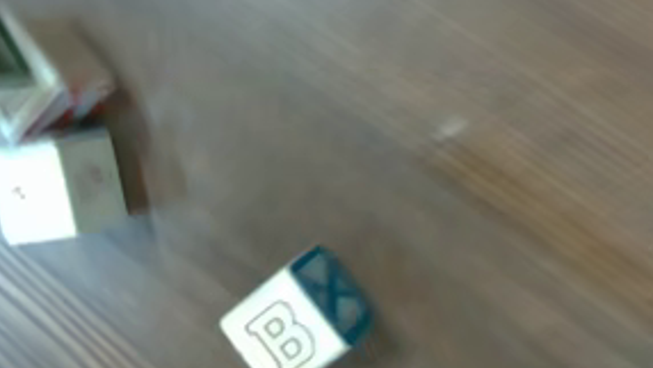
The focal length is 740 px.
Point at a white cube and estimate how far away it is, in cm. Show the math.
Location: (53, 174)
Opposite edges: (46, 140), (65, 236)
Span in pixels = sqrt((65 - 46)^2 + (236 - 140)^2) = 98 px
Physical span: about 3.1 cm
Depth = focal length * physical span / span in pixels = 740 * 3.1 / 98 = 23.4 cm
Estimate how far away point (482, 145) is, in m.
0.22
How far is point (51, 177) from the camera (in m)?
0.23
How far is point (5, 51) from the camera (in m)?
0.22
